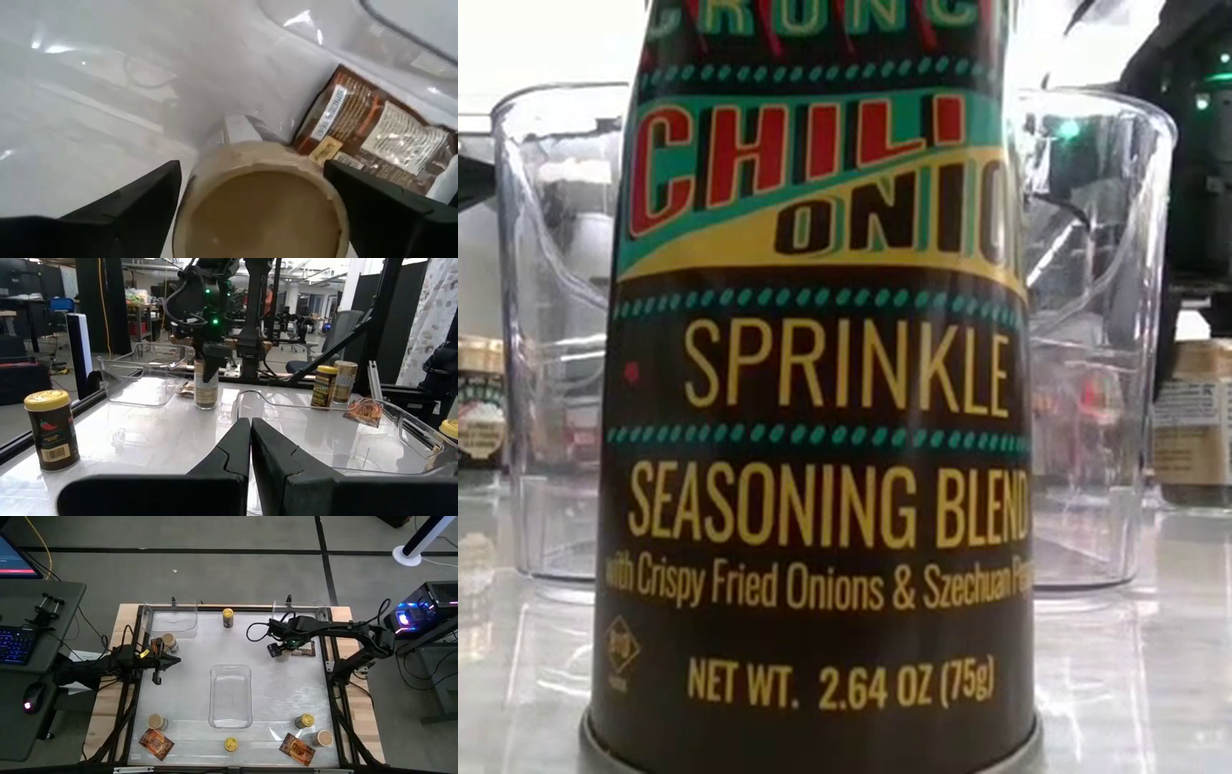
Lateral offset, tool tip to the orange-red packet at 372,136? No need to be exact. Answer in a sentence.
I need to move sideways to line up with the orange-red packet at 372,136, and the move is 10 centimeters right.
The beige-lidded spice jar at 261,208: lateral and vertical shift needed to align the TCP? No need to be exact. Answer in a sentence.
Relative to where the gripper currently aims, the beige-lidded spice jar at 261,208 lies 0 centimeters right and 1 centimeter down.
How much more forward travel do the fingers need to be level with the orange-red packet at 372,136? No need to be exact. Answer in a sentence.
To be level with the orange-red packet at 372,136, the gripper must still advance 7 centimeters.
